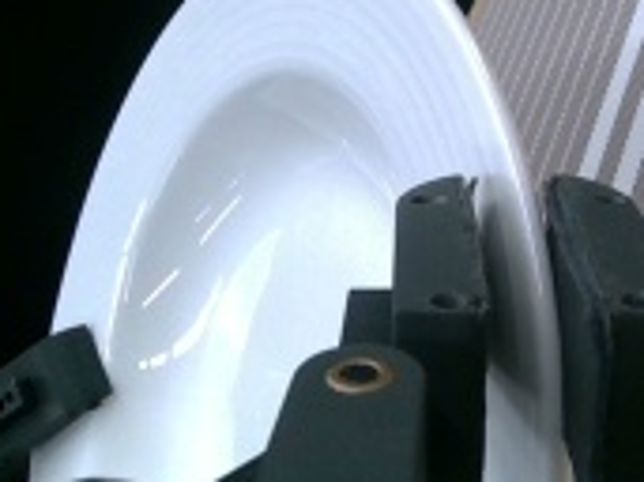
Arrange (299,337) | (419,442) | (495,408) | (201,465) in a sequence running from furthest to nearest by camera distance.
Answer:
(201,465) > (299,337) > (495,408) > (419,442)

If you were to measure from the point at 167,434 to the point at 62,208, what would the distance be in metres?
0.919

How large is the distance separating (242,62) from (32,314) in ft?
3.225

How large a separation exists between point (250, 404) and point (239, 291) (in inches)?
1.18

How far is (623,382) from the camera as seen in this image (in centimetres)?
7.3

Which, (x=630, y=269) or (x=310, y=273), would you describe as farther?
(x=310, y=273)

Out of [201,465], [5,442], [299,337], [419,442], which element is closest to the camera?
[419,442]

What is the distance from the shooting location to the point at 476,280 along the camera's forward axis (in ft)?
0.260

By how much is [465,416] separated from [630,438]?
0.051ft

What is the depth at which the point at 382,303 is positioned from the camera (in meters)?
0.094

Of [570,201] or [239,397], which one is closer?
[570,201]

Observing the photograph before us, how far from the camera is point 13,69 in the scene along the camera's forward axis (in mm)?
1040

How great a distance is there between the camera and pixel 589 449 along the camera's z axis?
0.076m

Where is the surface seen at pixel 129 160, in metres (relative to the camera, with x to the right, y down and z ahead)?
(-0.053, -0.023, 0.238)

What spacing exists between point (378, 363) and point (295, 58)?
0.118 meters

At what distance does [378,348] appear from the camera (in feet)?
0.242

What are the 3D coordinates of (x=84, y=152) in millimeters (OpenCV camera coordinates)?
(-299, -115, 1100)

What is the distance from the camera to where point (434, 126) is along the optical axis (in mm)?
116

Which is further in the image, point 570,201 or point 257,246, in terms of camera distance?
point 257,246

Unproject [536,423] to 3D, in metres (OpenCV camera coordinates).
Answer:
(0.023, 0.019, 0.084)

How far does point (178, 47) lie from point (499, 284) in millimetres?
148

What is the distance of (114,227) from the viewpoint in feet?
0.802

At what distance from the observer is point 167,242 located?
0.770ft
